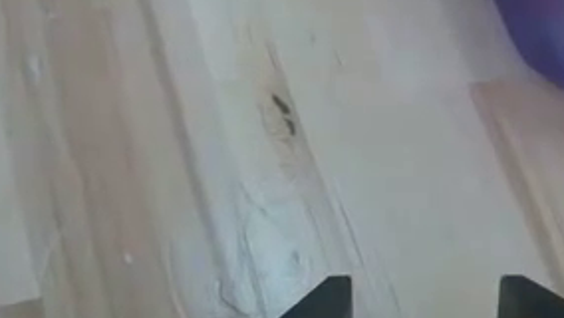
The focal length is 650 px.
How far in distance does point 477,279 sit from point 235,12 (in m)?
0.09

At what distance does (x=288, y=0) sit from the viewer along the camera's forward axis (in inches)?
6.58

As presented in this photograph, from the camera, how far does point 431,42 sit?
0.568ft

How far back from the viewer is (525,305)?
88 mm

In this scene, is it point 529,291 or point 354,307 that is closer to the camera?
point 529,291

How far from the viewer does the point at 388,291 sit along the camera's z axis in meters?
0.14

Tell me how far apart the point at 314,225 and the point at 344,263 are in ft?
0.04

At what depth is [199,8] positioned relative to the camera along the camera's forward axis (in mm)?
160

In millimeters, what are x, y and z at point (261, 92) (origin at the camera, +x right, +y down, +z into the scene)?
(-4, -15, 155)

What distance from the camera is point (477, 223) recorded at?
0.509 ft

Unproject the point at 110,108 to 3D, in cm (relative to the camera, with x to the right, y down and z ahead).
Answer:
(-3.6, -1.1, 14.5)

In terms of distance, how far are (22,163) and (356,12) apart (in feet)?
0.29

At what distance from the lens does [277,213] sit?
0.14m

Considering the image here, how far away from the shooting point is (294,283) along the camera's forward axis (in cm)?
13.9

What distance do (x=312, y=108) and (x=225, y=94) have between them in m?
0.02

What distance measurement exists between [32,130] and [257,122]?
0.05 meters

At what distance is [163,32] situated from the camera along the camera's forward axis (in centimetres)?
15.5

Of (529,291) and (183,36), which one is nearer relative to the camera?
(529,291)

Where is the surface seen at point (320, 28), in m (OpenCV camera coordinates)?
(0.010, -0.033, 0.166)
